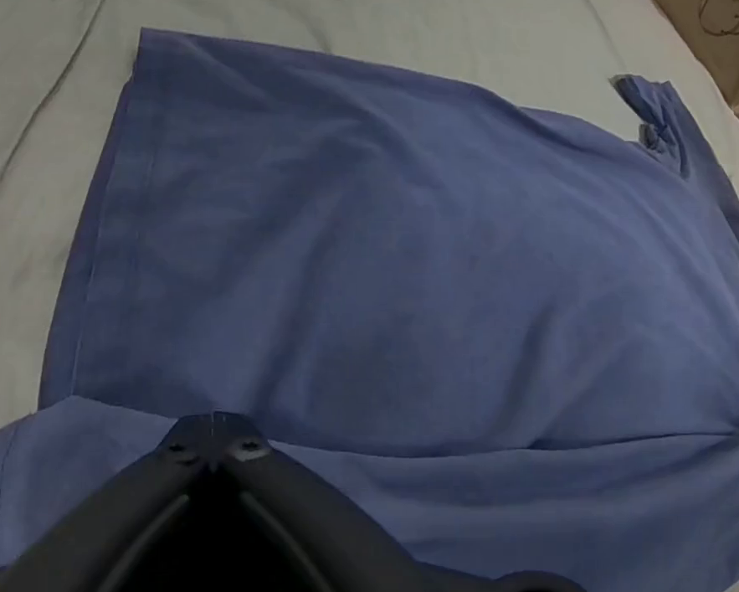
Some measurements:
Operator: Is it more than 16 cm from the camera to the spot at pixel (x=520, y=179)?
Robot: yep
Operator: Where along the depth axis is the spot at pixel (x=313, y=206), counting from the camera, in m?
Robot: 0.223 m
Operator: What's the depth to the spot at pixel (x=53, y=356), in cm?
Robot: 15.0 cm
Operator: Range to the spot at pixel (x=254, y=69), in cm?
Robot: 24.3 cm
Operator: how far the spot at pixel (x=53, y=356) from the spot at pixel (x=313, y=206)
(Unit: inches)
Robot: 5.3 in
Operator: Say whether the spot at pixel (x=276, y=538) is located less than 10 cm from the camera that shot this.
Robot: yep
